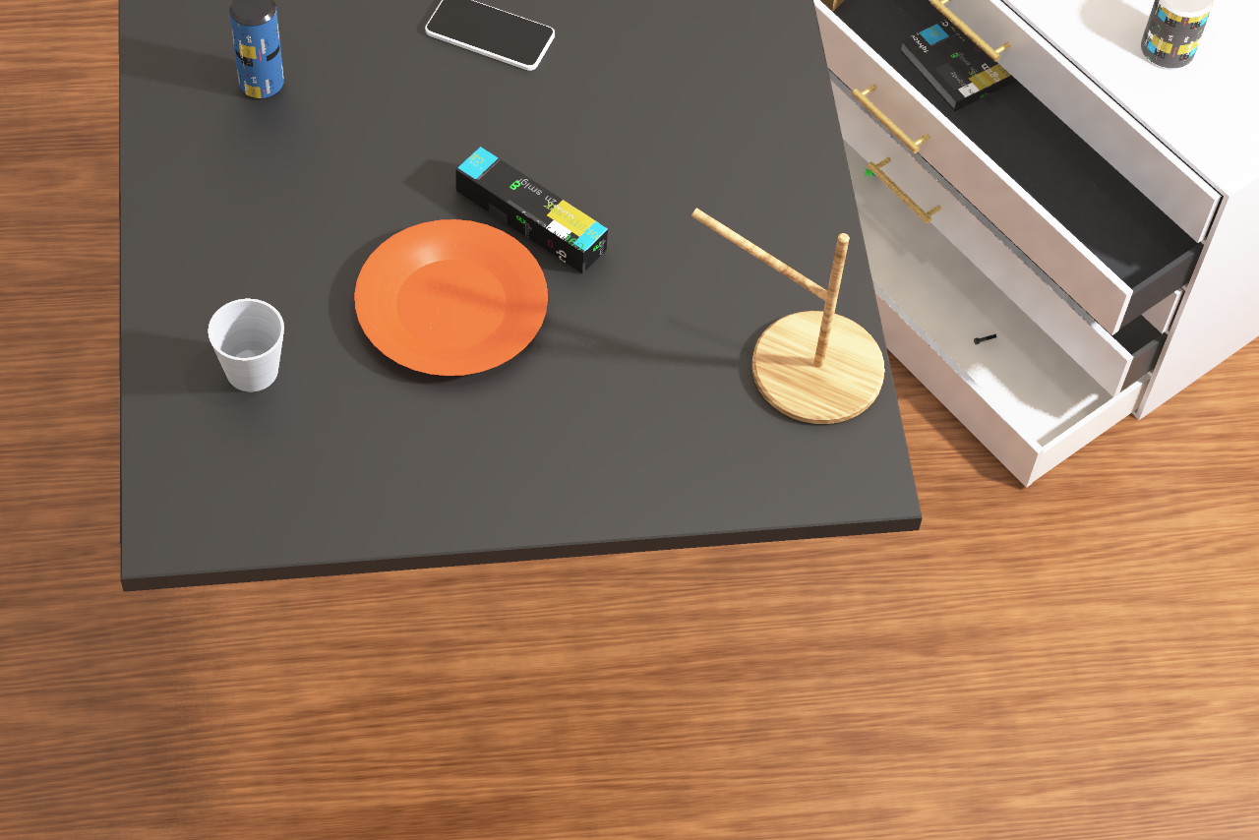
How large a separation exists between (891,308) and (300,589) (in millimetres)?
952

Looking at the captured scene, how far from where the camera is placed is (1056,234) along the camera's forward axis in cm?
328.2

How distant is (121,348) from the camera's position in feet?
8.74

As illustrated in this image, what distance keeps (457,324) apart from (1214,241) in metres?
1.13

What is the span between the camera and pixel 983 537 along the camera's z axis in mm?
3495

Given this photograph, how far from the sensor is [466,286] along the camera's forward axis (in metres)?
2.73

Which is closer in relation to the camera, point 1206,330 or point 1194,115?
point 1194,115

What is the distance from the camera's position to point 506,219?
277.4 cm

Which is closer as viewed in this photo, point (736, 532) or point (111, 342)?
point (736, 532)

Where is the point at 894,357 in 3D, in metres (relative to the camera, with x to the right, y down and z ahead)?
(0.398, -0.094, 3.661)

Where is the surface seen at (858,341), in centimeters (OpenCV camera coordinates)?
(25.3, -8.6, 269.7)

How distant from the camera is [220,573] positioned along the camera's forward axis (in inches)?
99.33

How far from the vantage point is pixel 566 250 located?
273.5cm

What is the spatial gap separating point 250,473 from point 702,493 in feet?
1.58

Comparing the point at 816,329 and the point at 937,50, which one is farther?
the point at 937,50

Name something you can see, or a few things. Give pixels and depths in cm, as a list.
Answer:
- phone [491,32]: 292.7 cm
- box [531,210]: 274.3 cm

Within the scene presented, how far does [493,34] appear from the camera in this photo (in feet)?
9.60

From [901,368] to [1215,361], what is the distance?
472mm
